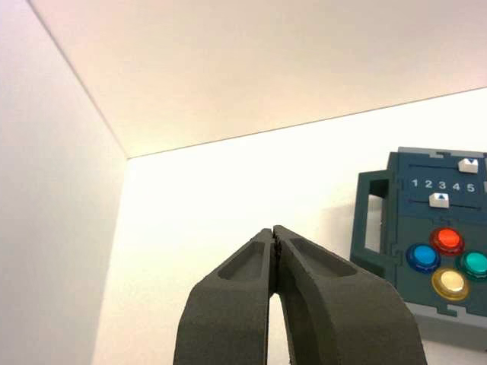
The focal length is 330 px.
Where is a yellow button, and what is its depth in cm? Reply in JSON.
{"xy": [447, 279], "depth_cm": 31.7}
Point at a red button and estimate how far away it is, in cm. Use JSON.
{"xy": [445, 239], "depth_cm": 34.0}
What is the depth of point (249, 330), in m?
0.070
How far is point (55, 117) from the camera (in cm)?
44.1
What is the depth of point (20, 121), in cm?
38.0
